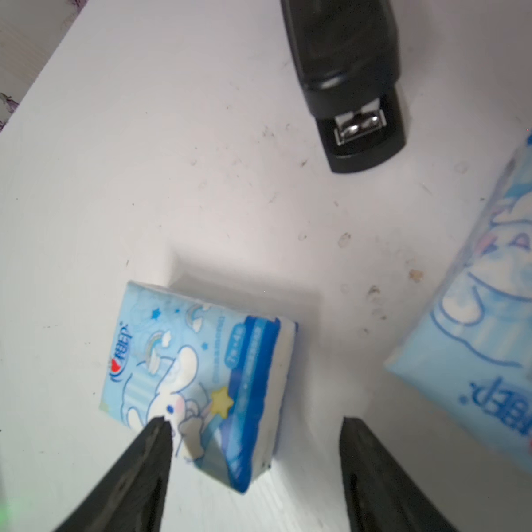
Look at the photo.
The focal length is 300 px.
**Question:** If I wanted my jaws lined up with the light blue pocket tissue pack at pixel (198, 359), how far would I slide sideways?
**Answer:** About 18 millimeters left.

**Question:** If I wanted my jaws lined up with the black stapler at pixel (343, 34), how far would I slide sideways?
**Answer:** About 25 millimeters right.

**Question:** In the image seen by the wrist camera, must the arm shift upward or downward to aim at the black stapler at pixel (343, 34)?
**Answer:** Up, toward the black stapler at pixel (343, 34).

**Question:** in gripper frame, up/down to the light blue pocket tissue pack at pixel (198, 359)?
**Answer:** Shift 15 millimeters up to line up.

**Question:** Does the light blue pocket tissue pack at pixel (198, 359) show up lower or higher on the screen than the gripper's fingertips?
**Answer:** In the image, the light blue pocket tissue pack at pixel (198, 359) appears higher than the gripper's fingertips.

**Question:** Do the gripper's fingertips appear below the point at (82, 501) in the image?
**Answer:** No.

